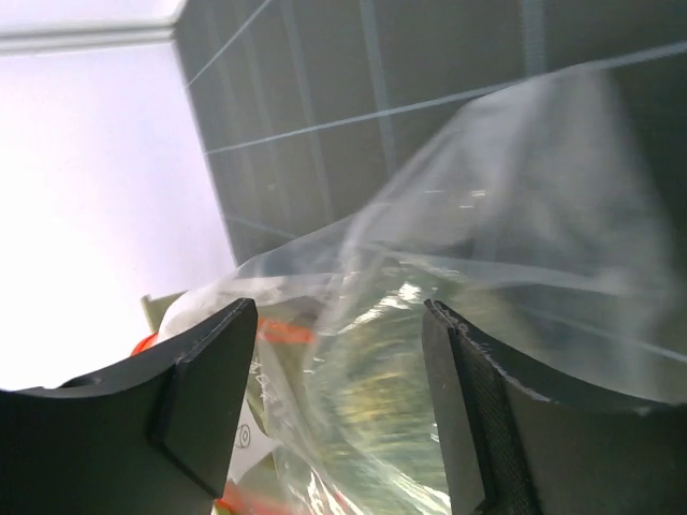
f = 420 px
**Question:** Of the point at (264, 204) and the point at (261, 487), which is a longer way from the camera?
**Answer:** the point at (264, 204)

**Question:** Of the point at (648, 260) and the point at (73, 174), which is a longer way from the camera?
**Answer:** the point at (73, 174)

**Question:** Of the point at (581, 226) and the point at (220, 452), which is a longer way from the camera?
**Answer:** the point at (581, 226)

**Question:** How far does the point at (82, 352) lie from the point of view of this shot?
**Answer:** approx. 72.6 centimetres

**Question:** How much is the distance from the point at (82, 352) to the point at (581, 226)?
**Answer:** approx. 80.5 centimetres

